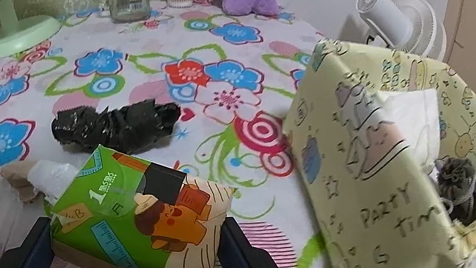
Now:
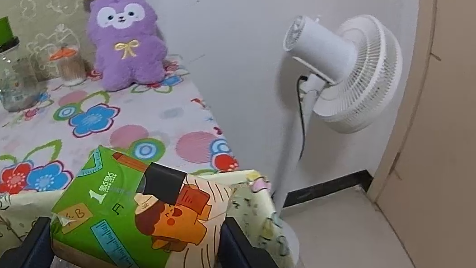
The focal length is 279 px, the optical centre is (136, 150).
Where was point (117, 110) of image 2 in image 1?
[255, 29]
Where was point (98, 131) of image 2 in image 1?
[253, 42]
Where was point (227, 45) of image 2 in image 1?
[307, 0]
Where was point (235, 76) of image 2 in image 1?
hidden
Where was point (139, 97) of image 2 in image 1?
[267, 23]
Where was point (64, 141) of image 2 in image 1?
[222, 46]
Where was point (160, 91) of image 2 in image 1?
[282, 21]
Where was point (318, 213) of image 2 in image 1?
hidden
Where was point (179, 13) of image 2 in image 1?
out of view
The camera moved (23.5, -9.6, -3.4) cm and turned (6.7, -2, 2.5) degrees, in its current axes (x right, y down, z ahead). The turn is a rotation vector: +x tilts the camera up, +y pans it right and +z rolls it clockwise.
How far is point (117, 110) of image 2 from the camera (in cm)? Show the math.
In image 1: (255, 29)
Lens distortion: too large to triangulate
Estimated depth ≈ 45.0 cm
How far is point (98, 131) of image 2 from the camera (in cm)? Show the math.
In image 1: (253, 42)
Lens distortion: too large to triangulate
Estimated depth ≈ 40.8 cm
